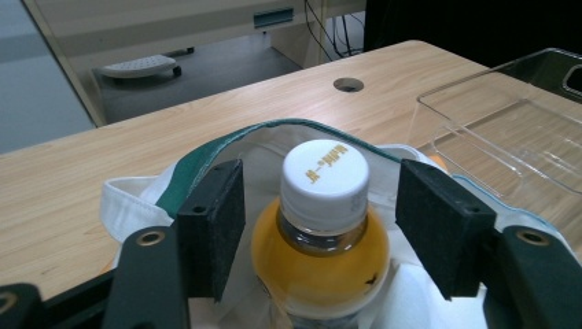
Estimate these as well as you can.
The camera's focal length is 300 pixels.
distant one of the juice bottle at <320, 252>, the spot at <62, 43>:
The spot at <62, 43>
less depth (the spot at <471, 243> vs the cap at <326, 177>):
The spot at <471, 243>
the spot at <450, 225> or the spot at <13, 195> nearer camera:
The spot at <450, 225>
